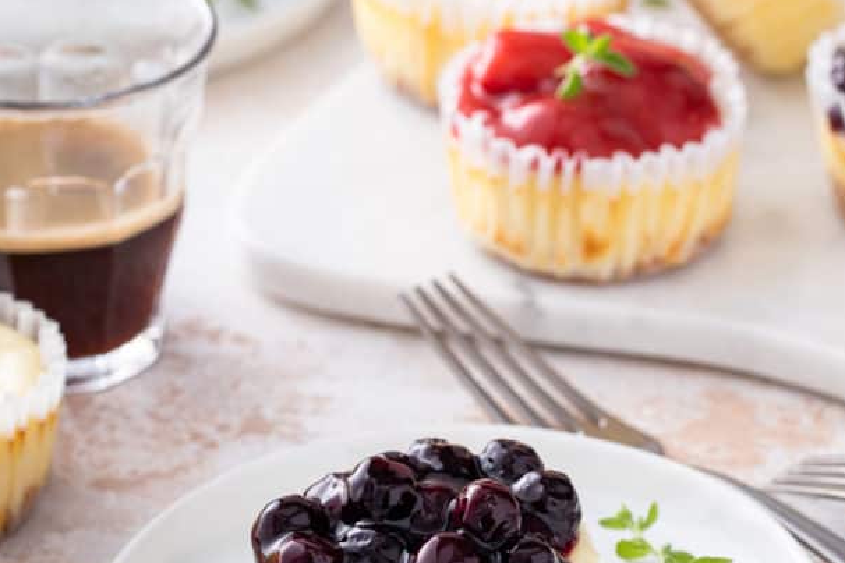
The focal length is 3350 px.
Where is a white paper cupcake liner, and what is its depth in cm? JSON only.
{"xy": [618, 165], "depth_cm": 81.0}
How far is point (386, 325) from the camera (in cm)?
83.1
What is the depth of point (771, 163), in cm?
88.6
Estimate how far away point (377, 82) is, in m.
0.921
